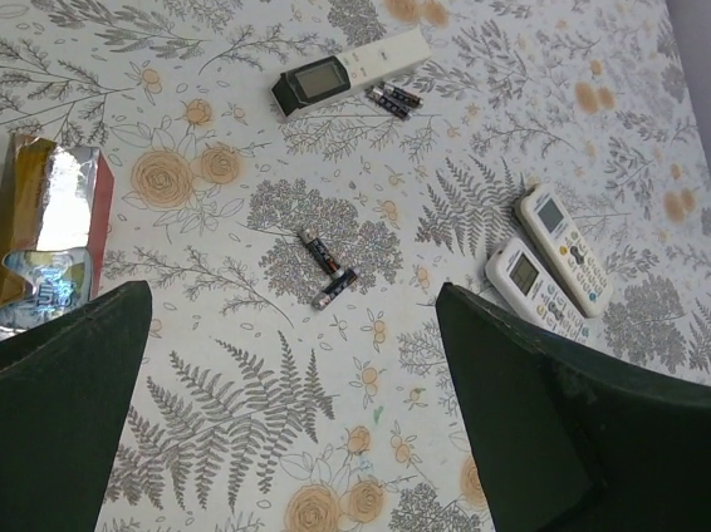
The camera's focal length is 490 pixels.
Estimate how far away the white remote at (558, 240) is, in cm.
46.5
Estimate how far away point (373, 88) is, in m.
0.405
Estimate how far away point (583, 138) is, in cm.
53.8
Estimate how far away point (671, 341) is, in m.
0.533
